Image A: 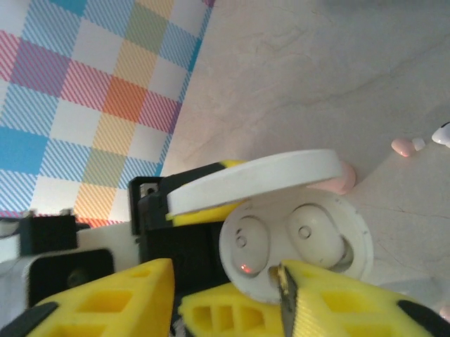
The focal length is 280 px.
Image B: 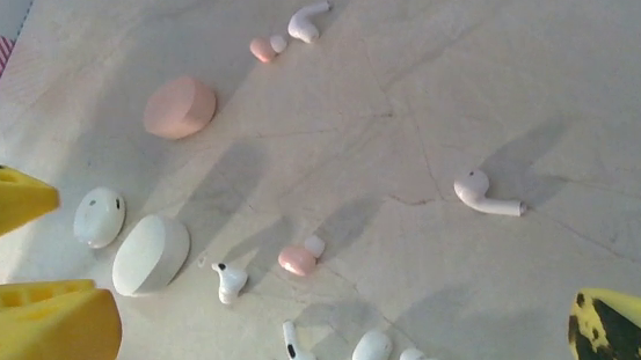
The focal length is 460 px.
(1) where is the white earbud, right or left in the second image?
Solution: right
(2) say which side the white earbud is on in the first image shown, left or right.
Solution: right
